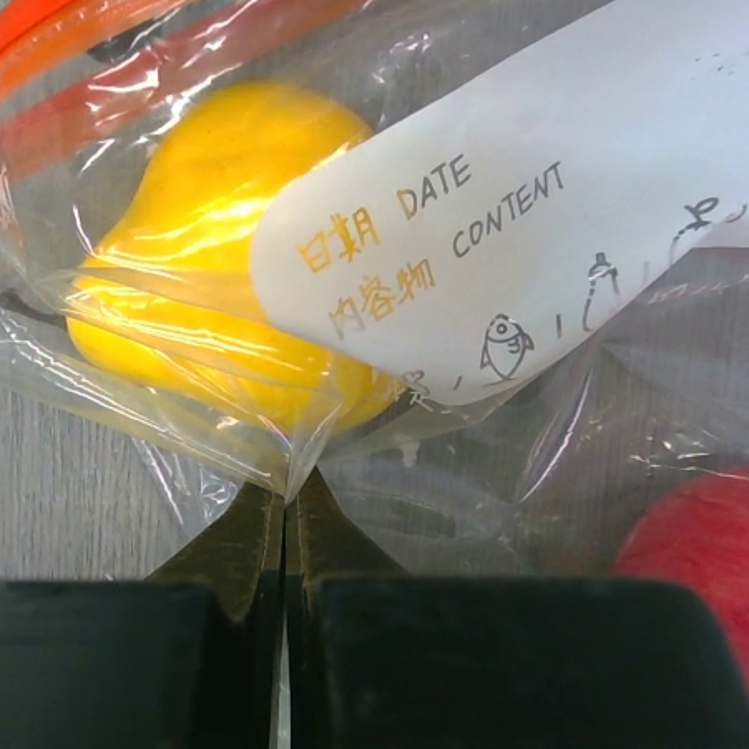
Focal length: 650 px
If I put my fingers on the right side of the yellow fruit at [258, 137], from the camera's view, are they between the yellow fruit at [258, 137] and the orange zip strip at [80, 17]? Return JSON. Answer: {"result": "no"}
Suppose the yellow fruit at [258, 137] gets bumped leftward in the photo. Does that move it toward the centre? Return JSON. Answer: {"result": "no"}
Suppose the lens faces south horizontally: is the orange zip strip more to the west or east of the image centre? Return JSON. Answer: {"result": "east"}
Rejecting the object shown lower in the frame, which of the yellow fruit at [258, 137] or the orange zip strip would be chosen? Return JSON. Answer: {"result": "the orange zip strip"}
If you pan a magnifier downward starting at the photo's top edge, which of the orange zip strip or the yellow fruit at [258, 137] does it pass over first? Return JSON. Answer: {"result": "the orange zip strip"}
